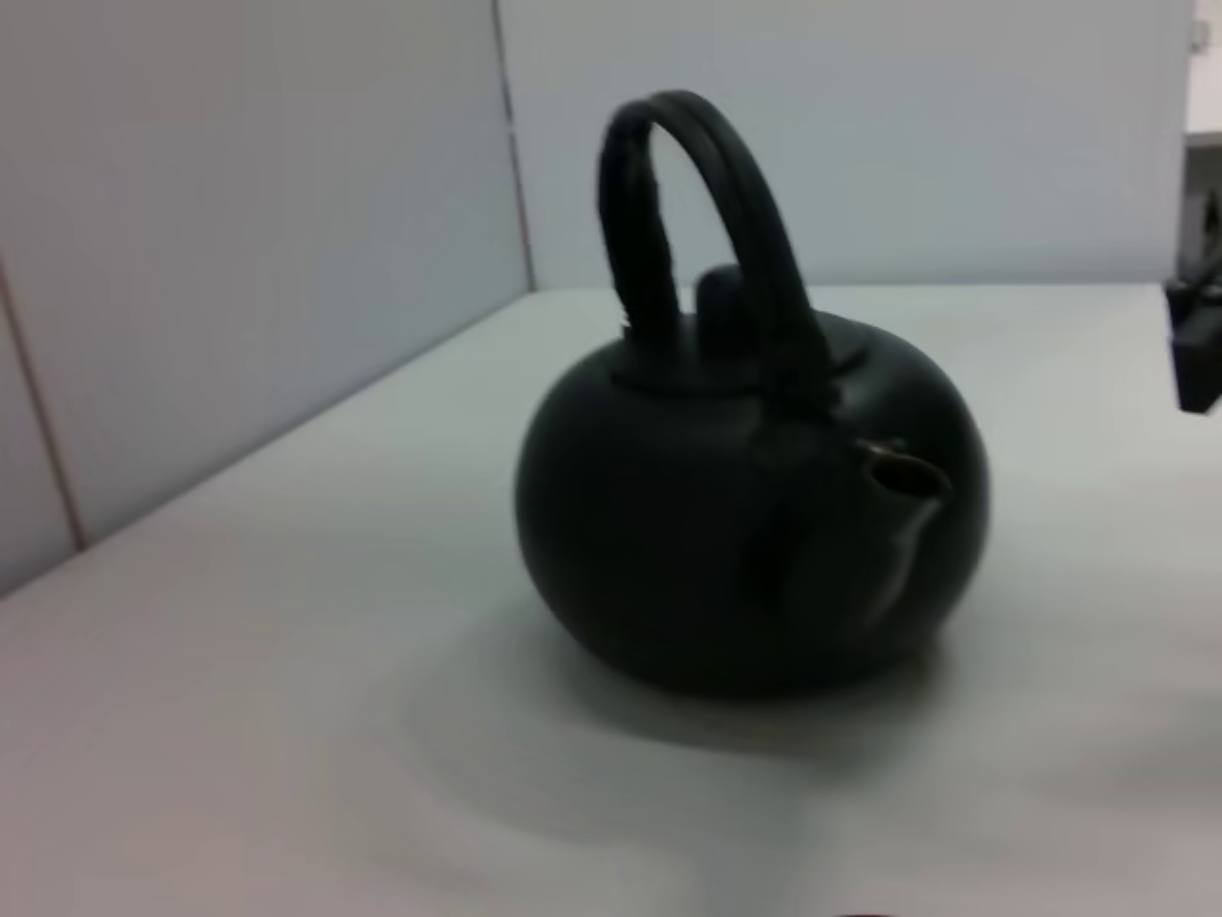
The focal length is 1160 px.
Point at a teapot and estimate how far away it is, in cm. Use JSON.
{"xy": [749, 537], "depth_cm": 27.5}
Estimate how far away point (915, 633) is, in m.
0.301
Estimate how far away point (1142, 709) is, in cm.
29.5
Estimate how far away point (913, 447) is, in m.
0.286
